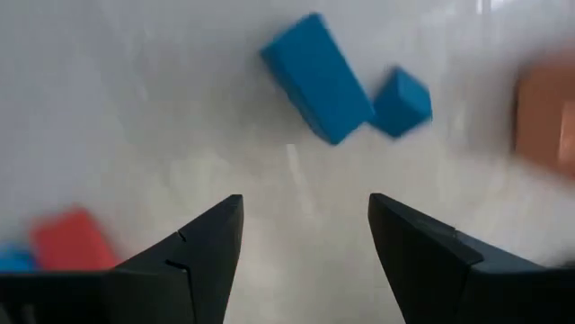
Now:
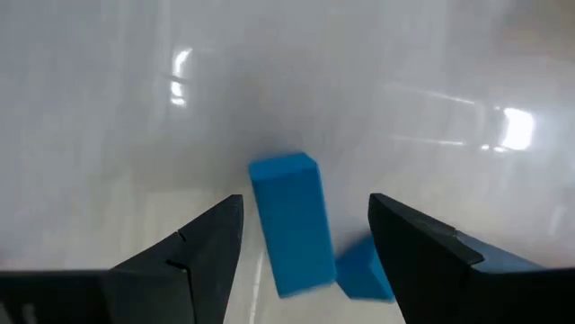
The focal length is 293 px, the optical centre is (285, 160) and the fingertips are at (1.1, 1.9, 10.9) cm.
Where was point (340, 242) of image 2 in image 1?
[371, 84]
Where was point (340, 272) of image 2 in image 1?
[378, 112]
